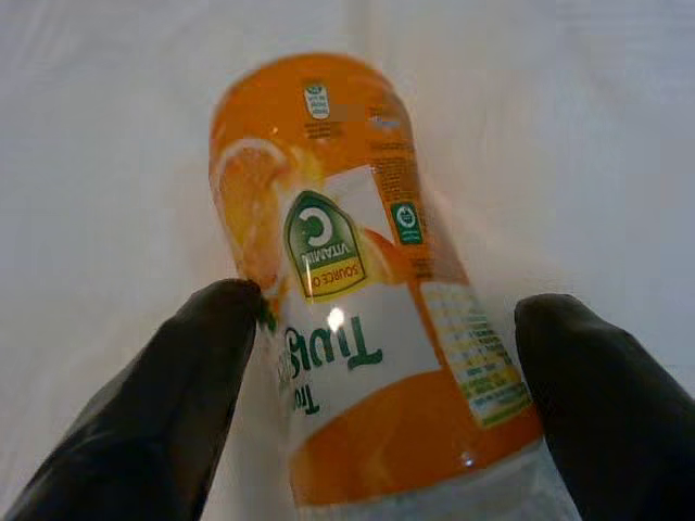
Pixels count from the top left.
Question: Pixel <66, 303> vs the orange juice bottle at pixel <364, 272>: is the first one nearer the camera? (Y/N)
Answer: N

